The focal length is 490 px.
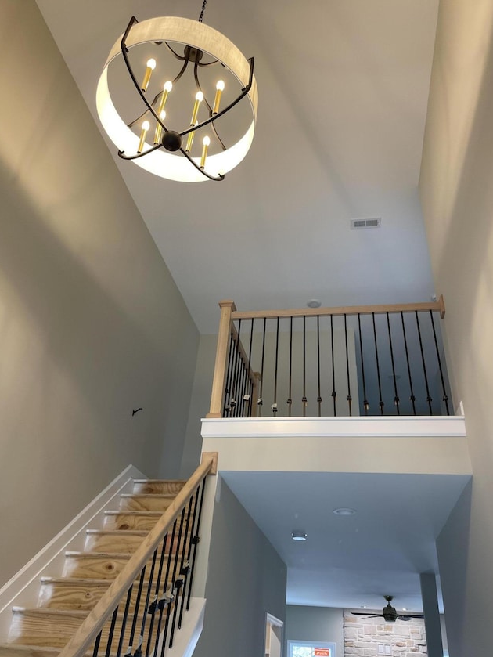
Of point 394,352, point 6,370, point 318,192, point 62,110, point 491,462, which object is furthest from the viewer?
point 394,352

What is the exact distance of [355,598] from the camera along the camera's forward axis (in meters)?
8.63

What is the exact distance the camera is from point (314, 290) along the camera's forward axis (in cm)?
622

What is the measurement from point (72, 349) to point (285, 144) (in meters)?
2.59

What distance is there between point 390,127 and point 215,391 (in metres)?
2.70

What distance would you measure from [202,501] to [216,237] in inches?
122

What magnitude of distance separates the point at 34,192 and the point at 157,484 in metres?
2.82

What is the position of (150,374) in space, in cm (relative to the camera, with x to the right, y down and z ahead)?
(-106, 51, 544)

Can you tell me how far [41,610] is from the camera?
300 centimetres

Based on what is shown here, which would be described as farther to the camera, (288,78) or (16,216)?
(288,78)

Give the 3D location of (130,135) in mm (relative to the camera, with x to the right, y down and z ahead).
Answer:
(-697, -1159, 2933)

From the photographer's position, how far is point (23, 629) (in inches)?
118

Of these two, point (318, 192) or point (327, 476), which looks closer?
point (327, 476)

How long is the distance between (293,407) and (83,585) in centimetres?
385

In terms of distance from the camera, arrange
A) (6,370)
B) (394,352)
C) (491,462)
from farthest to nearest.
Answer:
(394,352) → (6,370) → (491,462)

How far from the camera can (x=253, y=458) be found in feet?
11.4

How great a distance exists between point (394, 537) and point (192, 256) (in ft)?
12.2

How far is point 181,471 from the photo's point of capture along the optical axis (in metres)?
6.33

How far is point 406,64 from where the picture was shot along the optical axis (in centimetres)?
375

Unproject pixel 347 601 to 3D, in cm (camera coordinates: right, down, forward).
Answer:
(188, 506, 908)

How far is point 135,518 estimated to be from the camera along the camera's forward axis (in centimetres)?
409

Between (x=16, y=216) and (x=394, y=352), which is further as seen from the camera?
(x=394, y=352)

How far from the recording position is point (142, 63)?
151 inches
